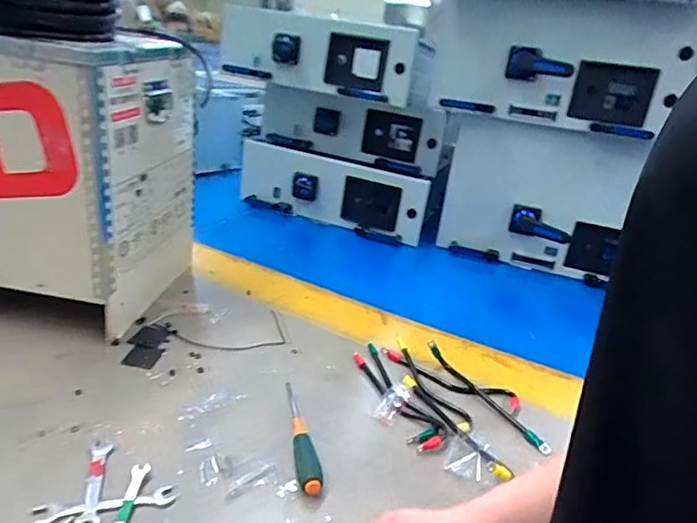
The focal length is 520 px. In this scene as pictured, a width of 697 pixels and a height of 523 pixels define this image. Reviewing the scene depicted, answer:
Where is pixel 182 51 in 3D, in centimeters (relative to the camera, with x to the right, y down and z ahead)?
(-29.3, -37.1, 92.7)

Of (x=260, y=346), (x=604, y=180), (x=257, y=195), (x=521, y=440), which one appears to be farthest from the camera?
(x=257, y=195)

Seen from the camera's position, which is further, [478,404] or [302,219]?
[302,219]

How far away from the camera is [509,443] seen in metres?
0.767

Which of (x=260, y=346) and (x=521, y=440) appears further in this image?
(x=260, y=346)

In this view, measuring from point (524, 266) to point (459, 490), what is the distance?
2.755 feet

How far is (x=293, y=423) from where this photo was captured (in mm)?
742

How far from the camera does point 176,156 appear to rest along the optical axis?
98.6 cm

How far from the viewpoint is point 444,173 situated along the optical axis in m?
1.531

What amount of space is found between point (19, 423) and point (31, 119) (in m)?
0.416

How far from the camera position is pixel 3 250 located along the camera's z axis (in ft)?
2.731

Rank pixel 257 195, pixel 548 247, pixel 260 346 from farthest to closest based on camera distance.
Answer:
1. pixel 257 195
2. pixel 548 247
3. pixel 260 346

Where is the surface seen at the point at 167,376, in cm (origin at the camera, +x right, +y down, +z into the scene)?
(-28.4, 17.9, 82.0)

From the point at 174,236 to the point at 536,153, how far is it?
2.855 feet

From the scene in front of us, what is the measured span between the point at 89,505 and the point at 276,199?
105.5 centimetres

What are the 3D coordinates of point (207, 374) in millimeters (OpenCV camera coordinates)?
(-225, 180, 837)

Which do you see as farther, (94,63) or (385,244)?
(385,244)

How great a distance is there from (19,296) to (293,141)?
90.3cm

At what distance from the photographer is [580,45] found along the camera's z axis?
3.843ft

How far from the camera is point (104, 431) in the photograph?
70.1cm

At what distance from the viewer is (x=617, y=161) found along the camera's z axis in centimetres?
121.6

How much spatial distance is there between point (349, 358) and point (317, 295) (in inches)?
9.81

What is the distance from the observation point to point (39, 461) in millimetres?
648
